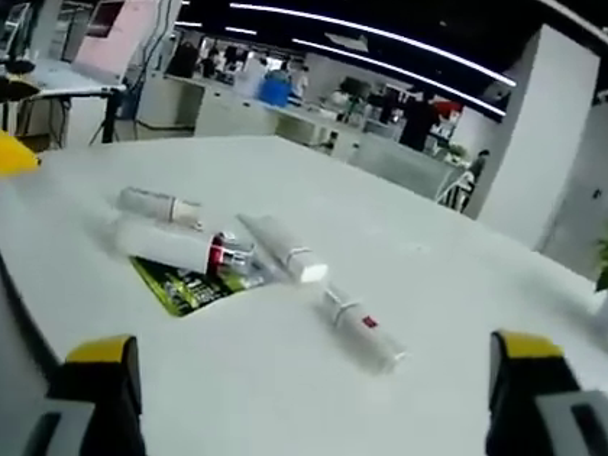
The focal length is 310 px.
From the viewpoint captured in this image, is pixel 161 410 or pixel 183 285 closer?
pixel 161 410

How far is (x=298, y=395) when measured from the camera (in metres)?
0.23

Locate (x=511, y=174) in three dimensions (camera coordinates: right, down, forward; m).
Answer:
(1.803, -0.434, 2.167)

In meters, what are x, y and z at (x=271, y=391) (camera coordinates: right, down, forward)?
(-0.028, 0.137, 0.227)

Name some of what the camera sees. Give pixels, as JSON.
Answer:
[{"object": "clear capped tube", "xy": [361, 332]}]

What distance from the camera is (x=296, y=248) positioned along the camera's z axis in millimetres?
407

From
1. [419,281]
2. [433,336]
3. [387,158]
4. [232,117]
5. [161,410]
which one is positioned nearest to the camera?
[161,410]

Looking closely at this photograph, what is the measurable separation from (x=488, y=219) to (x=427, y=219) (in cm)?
199.6

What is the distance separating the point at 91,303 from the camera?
9.17 inches

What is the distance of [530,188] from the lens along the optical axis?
2.12m

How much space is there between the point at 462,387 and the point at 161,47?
4.24 meters

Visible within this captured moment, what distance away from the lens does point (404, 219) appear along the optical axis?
772 mm

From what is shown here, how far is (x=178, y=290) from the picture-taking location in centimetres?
29.5

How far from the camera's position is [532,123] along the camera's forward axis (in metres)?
1.94

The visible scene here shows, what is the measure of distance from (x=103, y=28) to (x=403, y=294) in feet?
3.17

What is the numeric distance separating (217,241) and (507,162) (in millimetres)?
2654

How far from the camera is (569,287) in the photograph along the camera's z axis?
0.71 metres
